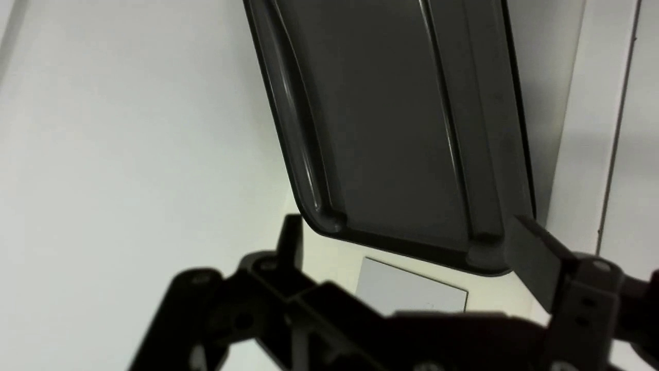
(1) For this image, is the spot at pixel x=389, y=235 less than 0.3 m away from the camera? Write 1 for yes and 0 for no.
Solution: 0
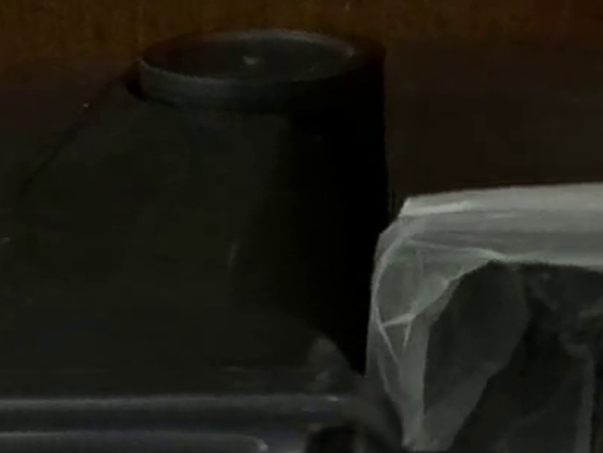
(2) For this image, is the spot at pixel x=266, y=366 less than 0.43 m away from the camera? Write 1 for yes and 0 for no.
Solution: 0
